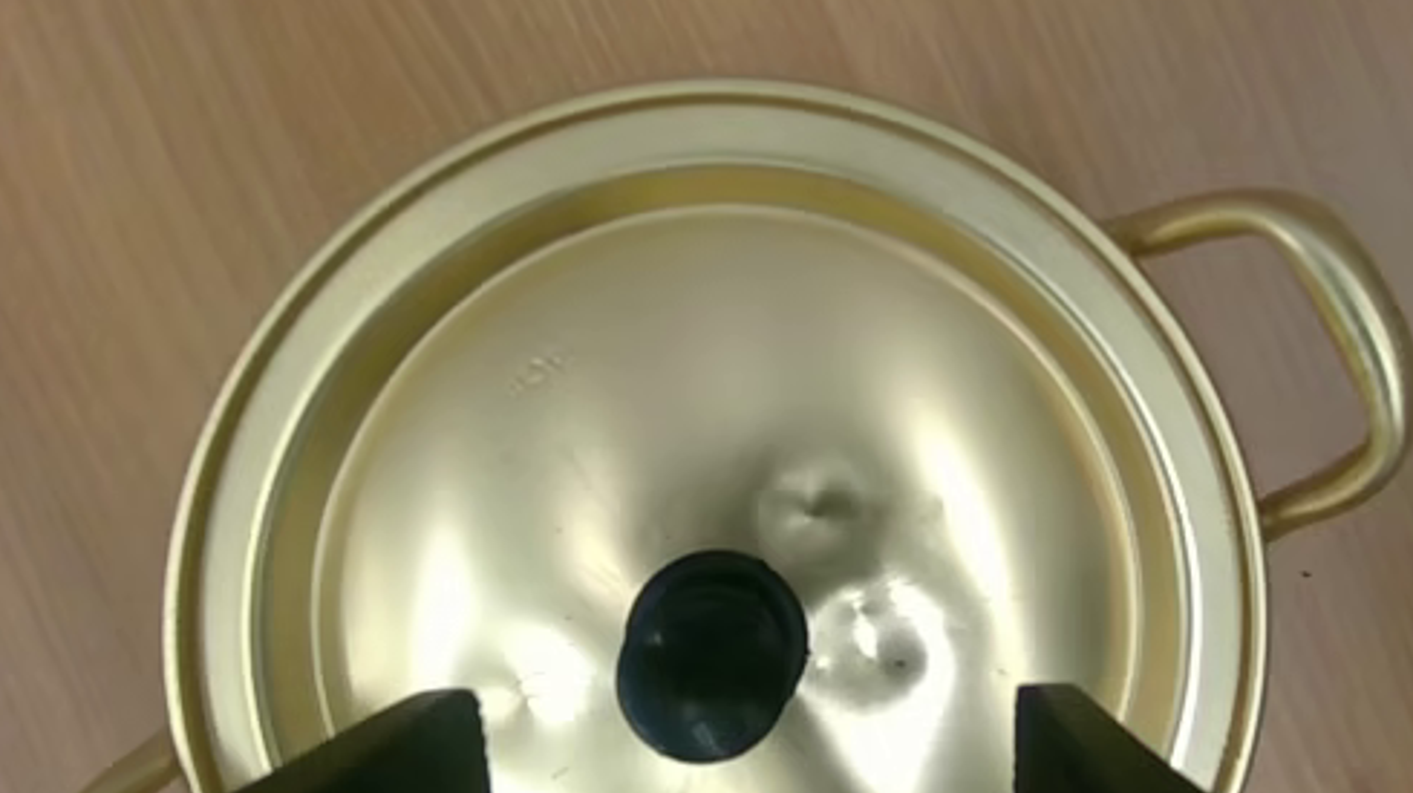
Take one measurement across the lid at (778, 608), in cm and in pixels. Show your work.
True size ≈ 16.9 cm
Edge pixels: (171, 608), (1258, 608)
Apparent size = 1258 - 171 = 1087 px
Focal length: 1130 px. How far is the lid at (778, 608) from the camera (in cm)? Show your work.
Distance = focal length * true size / apparent size = 1130 * 16.9 / 1087 = 17.6 cm
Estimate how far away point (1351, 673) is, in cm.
25.1
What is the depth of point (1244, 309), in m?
0.247
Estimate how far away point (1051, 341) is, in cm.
17.8
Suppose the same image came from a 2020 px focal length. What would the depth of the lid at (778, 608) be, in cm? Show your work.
Distance = focal length * true size / apparent size = 2020 * 16.9 / 1087 = 31.4 cm
